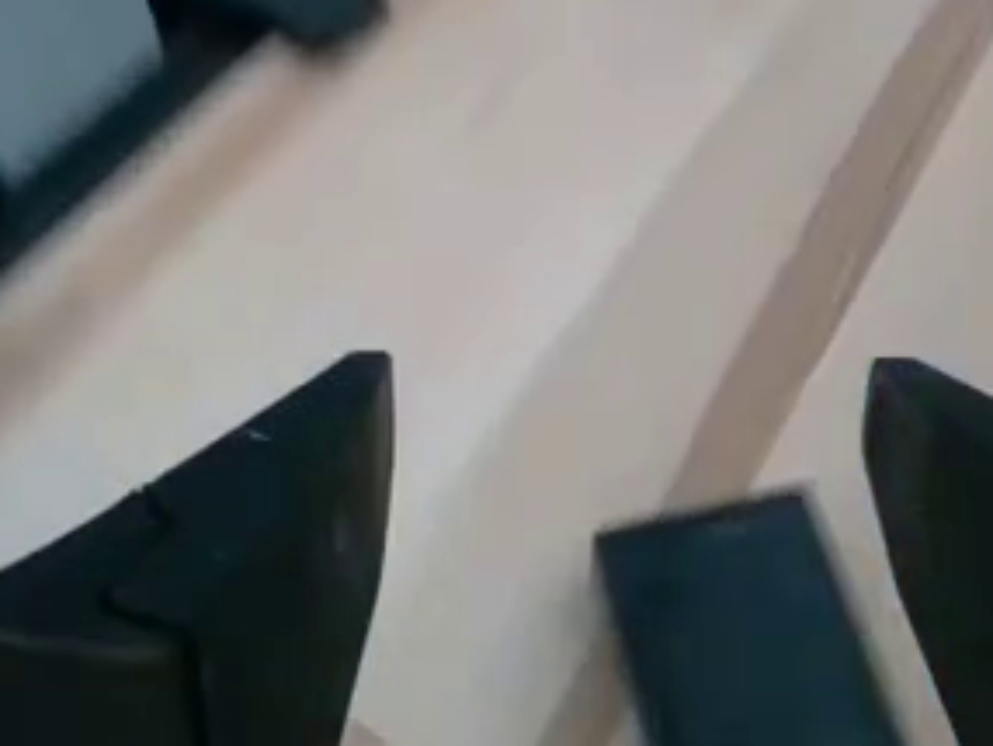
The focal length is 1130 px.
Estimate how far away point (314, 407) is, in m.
0.091
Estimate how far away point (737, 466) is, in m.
0.192
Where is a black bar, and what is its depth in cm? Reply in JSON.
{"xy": [751, 657], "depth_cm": 15.6}
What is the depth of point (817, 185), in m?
0.232
